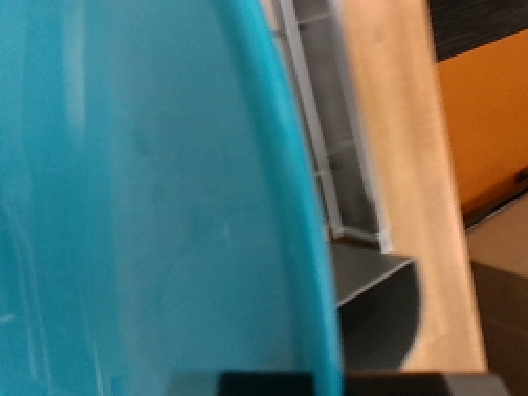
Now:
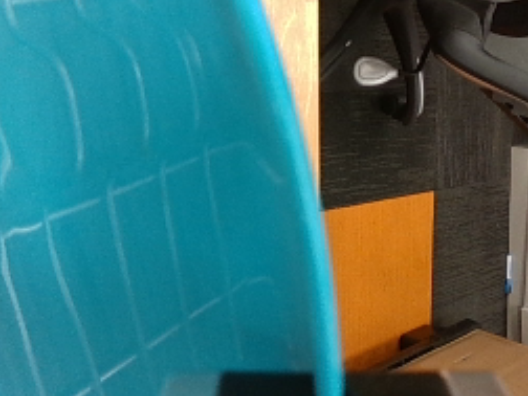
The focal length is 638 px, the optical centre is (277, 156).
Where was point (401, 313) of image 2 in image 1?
[514, 151]
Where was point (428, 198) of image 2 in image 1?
[525, 36]
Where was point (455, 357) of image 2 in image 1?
out of view
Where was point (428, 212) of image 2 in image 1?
[527, 50]
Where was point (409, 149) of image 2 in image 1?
out of view
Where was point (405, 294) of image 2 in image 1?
[515, 133]
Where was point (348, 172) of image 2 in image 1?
[440, 26]
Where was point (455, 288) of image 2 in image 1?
out of view
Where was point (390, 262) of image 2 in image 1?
[496, 105]
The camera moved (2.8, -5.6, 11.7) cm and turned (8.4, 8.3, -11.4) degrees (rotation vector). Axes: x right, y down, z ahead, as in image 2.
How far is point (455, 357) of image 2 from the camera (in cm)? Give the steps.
Same point in image 1: out of view, so can't triangulate
Depth ≈ 144.9 cm
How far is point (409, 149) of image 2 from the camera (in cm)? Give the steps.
Same point in image 1: out of view, so can't triangulate
Depth ≈ 152.9 cm
